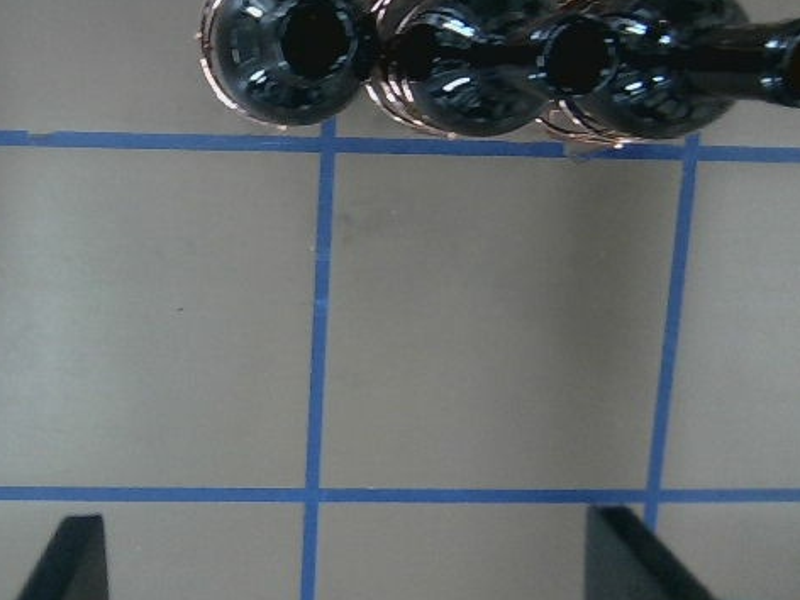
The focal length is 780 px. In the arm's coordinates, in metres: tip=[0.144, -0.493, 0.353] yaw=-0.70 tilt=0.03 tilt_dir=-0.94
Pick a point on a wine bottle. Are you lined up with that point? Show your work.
Wine bottle: pixel (295, 29)
Going straight down, the gripper lands at: (286, 273)
Offset right in the image ≈ -0.004 m
Offset up in the image ≈ 0.115 m
Image right, in the arm's axes = (cos(yaw), sin(yaw)) = (cos(-0.70), sin(-0.70)) = (0.765, -0.644)
Image up, in the arm's axes = (-sin(yaw), cos(yaw)) = (0.644, 0.765)
Move = offset right * image right + offset up * image up = -0.004 * (0.765, -0.644) + 0.115 * (0.644, 0.765) = (0.071, 0.091) m
Target = tip + move = (0.144, -0.493) + (0.071, 0.091) = (0.215, -0.402) m
Length of the move = sqrt(0.071^2 + 0.091^2) = 0.115 m
Lined up (within 0.02 m)? 0.115 >= 0.02, so no
